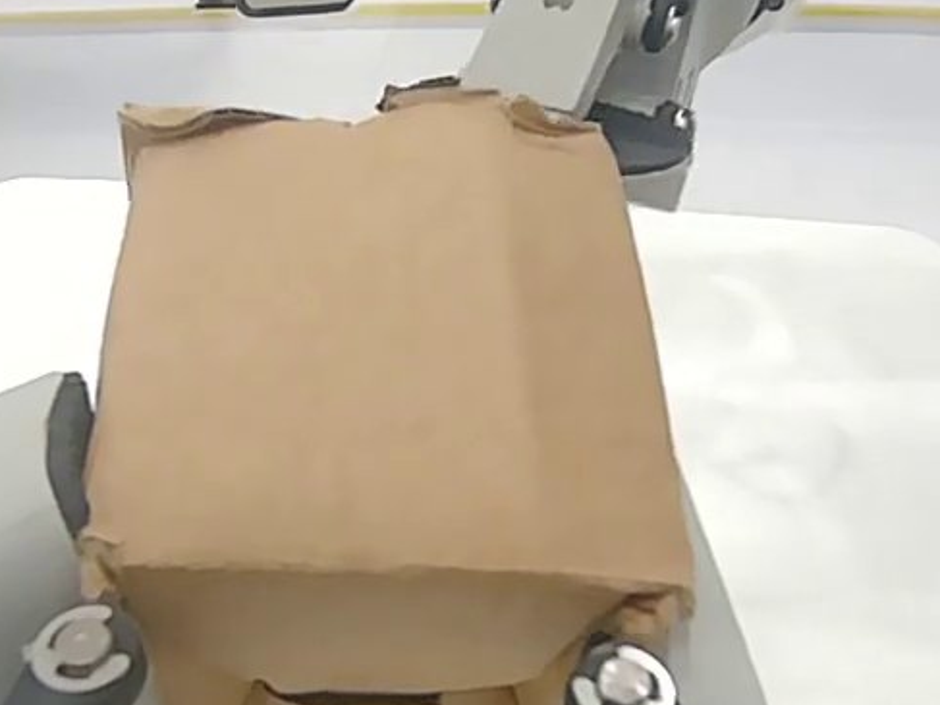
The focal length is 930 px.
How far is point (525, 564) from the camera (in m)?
0.098
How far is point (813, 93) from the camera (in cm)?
219.0
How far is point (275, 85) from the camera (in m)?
2.335
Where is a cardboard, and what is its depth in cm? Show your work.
Pixel: (383, 458)
Edge pixels: (89, 494), (673, 451)
Span in pixels = √((673 - 89)² + (494 - 451)²) = 586 px
True span ≈ 6.6 cm
Distance = focal length × true span / span in pixels = 930 × 6.6 / 586 = 10.5 cm
